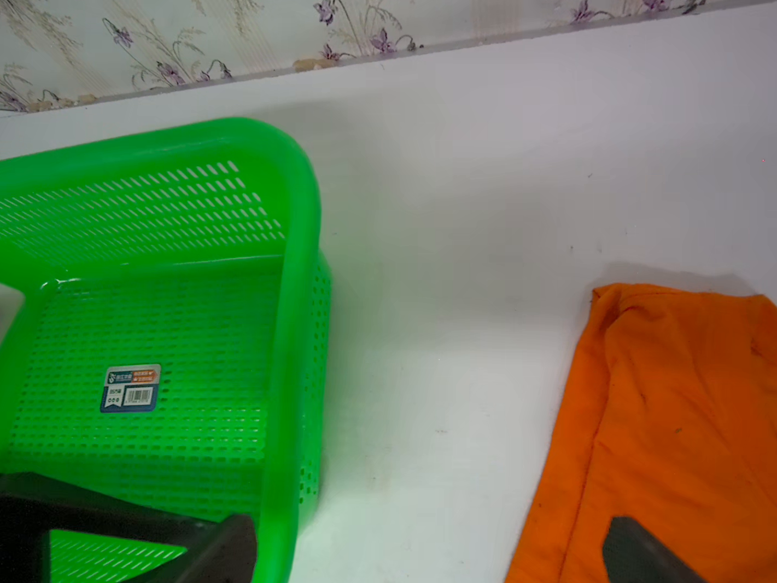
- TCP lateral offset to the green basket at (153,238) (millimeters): left: 207
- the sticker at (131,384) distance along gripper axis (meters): 0.172
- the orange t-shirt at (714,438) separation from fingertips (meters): 0.187
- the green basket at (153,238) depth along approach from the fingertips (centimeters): 21.4
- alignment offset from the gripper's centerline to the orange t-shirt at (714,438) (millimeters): right: 156; down: 51
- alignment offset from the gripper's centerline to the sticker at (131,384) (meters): left: 0.228; down: 0.077
